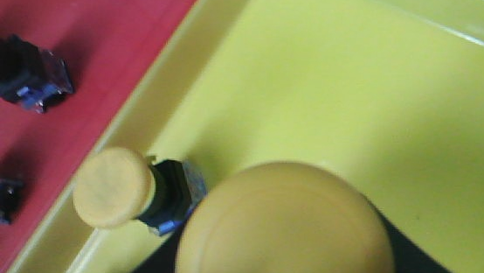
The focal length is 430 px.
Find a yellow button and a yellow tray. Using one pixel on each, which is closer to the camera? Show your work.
Yellow button: at (284, 250), depth ≈ 7.6 cm
Yellow tray: at (336, 49), depth ≈ 27.6 cm
Depths: 7.6 < 27.6
Closer: yellow button
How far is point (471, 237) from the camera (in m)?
0.224
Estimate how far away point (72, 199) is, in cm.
26.2
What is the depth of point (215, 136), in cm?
28.0
